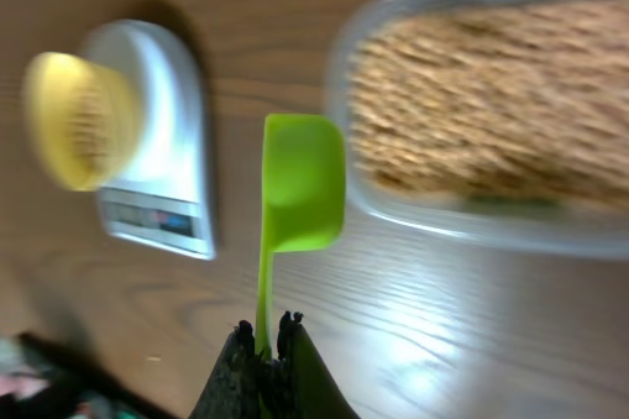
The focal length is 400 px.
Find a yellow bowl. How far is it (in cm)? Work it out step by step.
Position in the image: (79, 98)
Edge pixels: (82, 59), (82, 189)
Apparent size = 189 - 59 = 130 px
True size ~ 11.3 cm
Distance = focal length * true size / apparent size = 400 * 11.3 / 130 = 34.8 cm
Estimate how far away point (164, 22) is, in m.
0.364
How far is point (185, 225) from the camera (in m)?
0.389
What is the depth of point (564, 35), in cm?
17.1
